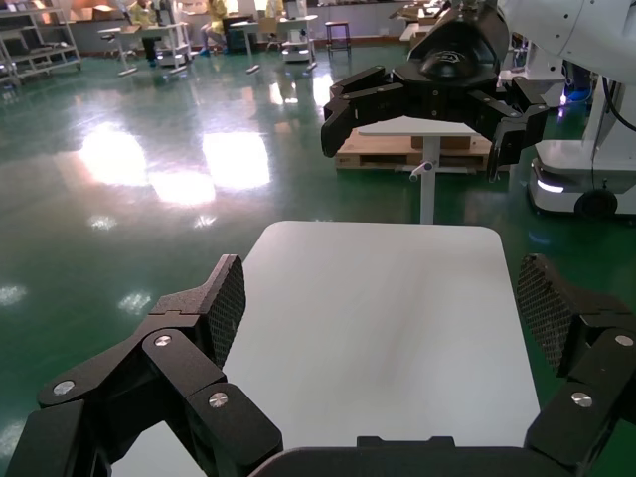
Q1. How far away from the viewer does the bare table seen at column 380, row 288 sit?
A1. 804 millimeters

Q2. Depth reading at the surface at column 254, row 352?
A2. 692 millimeters

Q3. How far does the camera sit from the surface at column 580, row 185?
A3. 2191 millimeters

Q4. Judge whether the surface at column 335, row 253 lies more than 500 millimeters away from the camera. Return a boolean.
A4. True

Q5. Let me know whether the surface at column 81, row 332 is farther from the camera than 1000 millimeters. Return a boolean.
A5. True

